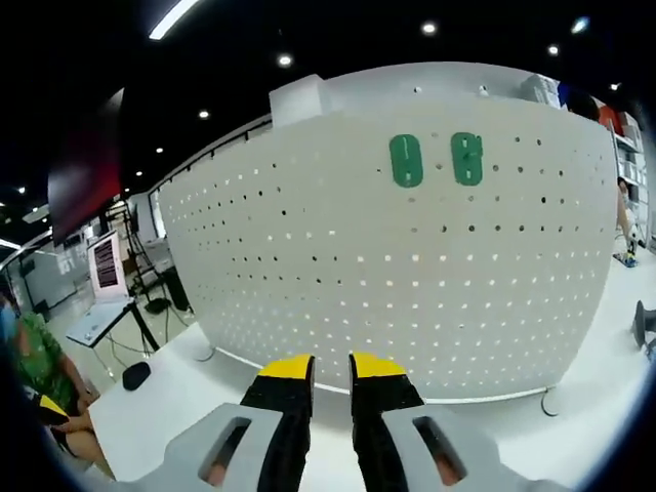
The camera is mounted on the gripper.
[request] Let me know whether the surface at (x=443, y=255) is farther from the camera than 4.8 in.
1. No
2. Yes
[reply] 2
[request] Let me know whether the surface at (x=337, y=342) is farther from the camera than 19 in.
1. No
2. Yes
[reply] 1
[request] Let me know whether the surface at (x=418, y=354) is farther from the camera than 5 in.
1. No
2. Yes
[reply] 2
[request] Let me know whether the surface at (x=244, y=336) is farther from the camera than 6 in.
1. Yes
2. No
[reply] 1
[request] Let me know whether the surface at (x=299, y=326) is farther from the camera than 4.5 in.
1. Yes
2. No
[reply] 1
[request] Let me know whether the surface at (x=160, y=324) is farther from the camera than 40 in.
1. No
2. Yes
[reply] 2
